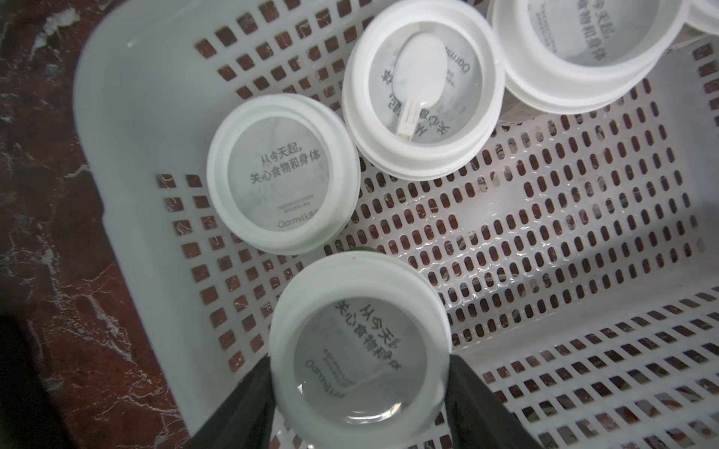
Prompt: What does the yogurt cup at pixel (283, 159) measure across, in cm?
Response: about 6.9 cm

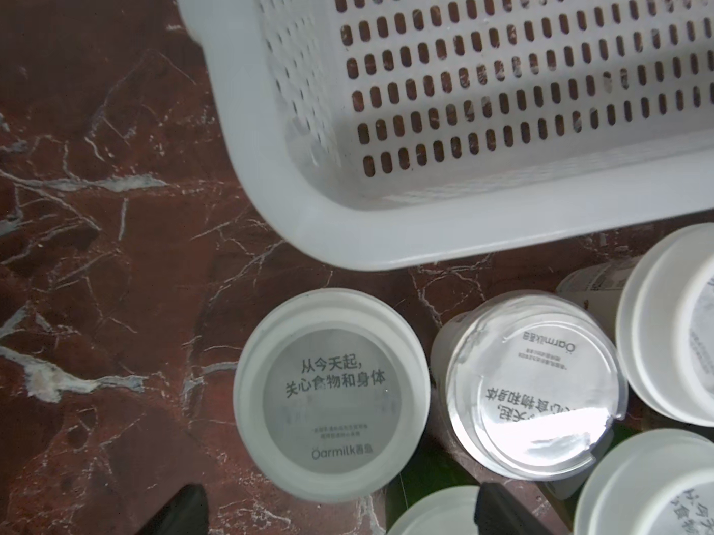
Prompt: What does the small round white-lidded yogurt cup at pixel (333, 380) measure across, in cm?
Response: about 7.3 cm

